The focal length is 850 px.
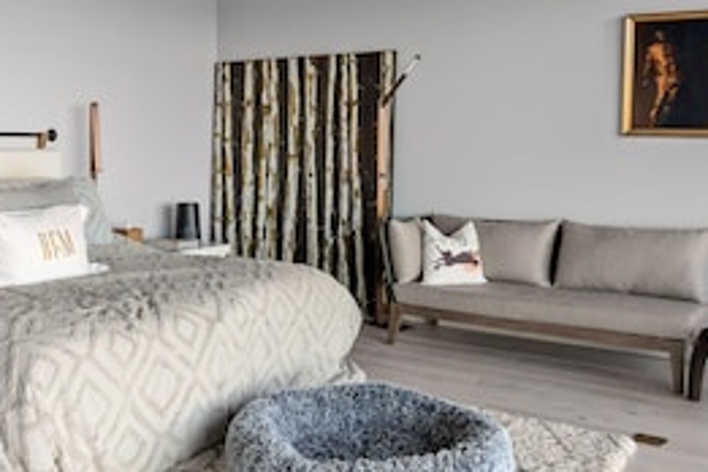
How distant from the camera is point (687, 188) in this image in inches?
186

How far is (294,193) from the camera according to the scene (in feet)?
18.8

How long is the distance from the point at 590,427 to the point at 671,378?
98 centimetres

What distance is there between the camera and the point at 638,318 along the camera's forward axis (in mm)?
4264

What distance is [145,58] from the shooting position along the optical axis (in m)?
5.38

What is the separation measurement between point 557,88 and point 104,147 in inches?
106

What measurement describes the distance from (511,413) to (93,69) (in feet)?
10.1

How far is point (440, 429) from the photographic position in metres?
2.95

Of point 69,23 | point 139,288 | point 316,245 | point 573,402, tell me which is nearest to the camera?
point 139,288

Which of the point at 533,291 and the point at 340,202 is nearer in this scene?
the point at 533,291

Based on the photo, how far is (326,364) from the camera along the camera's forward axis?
3642 millimetres

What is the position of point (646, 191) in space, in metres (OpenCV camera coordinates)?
(1.52, -0.26, 4.81)

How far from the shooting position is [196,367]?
286 cm

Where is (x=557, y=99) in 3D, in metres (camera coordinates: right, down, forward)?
(1.12, -0.79, 4.97)

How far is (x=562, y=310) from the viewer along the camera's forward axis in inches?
174

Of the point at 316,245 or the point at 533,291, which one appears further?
the point at 316,245

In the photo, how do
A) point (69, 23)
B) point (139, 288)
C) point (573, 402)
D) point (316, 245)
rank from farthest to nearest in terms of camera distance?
point (316, 245), point (69, 23), point (573, 402), point (139, 288)

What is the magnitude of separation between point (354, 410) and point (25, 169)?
2.51 meters

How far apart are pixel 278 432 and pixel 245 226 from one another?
3.29 metres

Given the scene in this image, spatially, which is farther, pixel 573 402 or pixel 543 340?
pixel 543 340

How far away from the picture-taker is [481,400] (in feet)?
13.0

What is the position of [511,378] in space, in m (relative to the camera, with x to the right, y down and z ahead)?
(0.73, 0.67, 4.37)

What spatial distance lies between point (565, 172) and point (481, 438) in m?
2.63
